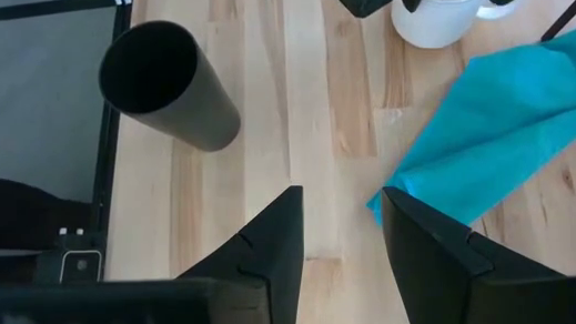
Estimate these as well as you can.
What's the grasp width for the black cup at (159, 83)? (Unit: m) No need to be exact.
0.07 m
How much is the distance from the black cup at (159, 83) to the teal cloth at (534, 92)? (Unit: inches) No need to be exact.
14 in
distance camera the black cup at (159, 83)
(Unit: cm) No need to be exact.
32 cm
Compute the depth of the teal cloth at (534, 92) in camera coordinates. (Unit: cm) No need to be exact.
34 cm
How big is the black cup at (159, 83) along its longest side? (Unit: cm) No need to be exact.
12 cm
